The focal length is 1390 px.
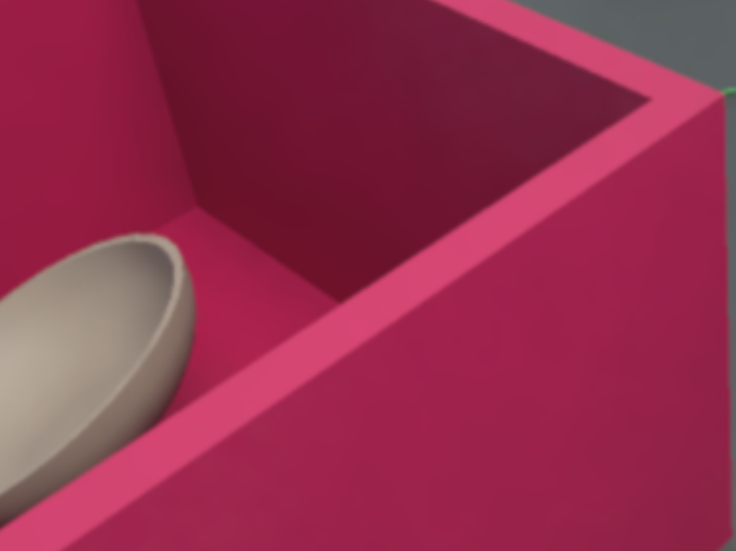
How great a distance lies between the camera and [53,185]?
0.576m

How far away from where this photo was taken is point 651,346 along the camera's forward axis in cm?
36.0

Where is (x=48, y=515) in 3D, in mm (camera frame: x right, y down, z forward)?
(-55, 42, 267)

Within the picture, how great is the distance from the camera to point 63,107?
563 millimetres

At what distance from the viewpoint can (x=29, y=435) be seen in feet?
1.627

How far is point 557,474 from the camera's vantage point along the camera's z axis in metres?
0.356

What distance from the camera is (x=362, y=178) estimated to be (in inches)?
19.14

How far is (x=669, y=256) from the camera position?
34.8 cm

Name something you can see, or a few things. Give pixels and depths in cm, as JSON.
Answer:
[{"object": "bowl", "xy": [35, 393], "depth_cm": 50.6}]

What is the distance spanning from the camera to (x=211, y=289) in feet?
1.900
